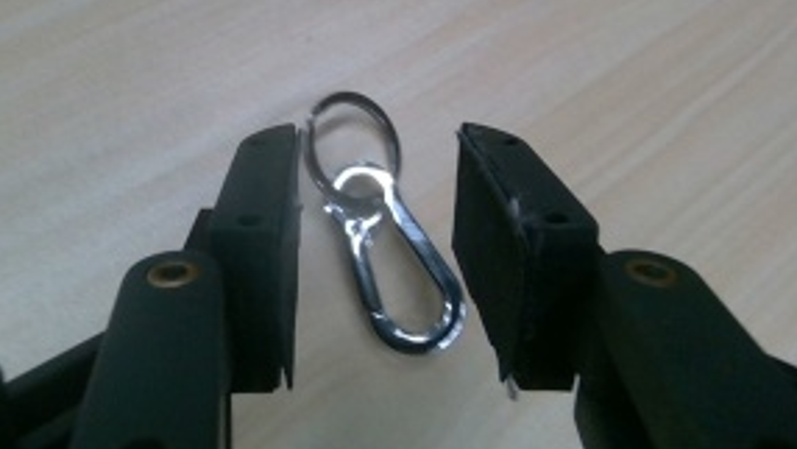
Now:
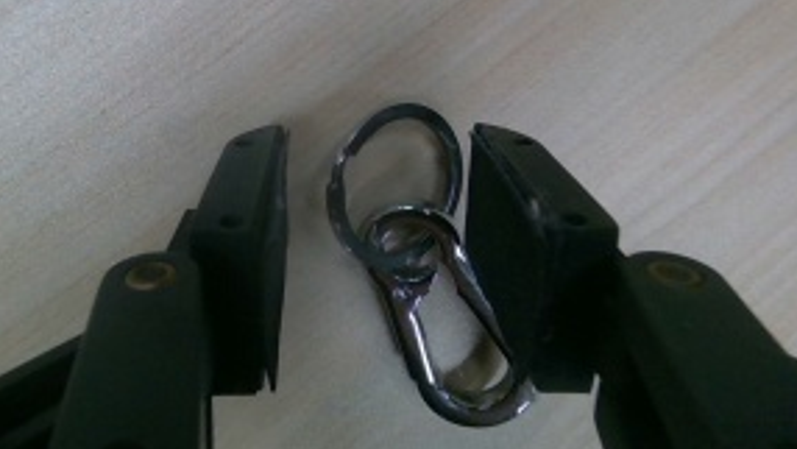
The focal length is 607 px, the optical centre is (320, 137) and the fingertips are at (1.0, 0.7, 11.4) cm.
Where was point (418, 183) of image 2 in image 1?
[362, 145]
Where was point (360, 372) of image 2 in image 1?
[321, 311]
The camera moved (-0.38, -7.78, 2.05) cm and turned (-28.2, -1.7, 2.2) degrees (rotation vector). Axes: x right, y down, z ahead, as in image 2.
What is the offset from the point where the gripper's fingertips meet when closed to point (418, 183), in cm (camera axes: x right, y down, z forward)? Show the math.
Match in image 1: (362, 145)
Lens distortion: small
Corrected for the turn = (362, 145) rotated by (28.2, 1.7, -2.2) degrees = (381, -181)
Shift in y = -181 − 183 = -364 px
Pixels from centre = -181 − 137 = -318 px
Depth = (focal length × move down − pixels from centre × move ahead) ÷ shift = (607 × (-7.78) − (-318) × 2.05) ÷ (-364) = (-4722.46 − (-651.9)) ÷ (-364) = -4070.56 ÷ (-364) = 11.2 cm
Right of the camera = (x − centre x) × depth ÷ focal length = (418 − 320) × 11.2 ÷ 607 = 1.8 cm
Down from the camera = (y − centre y) × depth ÷ focal length = (183 − 137) × 11.2 ÷ 607 = 0.8 cm
From the fingertips = (right, down, depth) − fingertips = (1.8, 0.8, 11.2) − (1.0, 0.7, 11.4) = (0.8, 0.1, -0.2) cm
Between the fingers? yes
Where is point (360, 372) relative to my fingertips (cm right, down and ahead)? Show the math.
Match in image 1: (321, 311)
Lens distortion: small
Corrected for the turn = (321, 311) rotated by (28.2, 1.7, -2.2) degrees = (340, 5)
Shift in y = 5 − 372 = -367 px
Pixels from centre = 5 − 137 = -132 px
Depth = (focal length × move down − pixels from centre × move ahead) ÷ shift = (607 × (-7.78) − (-132) × 2.05) ÷ (-367) = (-4722.46 − (-270.6)) ÷ (-367) = -4451.86 ÷ (-367) = 12.1 cm
Right of the camera = (x − centre x) × depth ÷ focal length = (360 − 320) × 12.1 ÷ 607 = 0.8 cm
Down from the camera = (y − centre y) × depth ÷ focal length = (372 − 137) × 12.1 ÷ 607 = 4.7 cm
From the fingertips = (right, down, depth) − fingertips = (0.8, 4.7, 12.1) − (1.0, 0.7, 11.4) = (-0.2, 4.0, 0.7) cm
Between the fingers? no
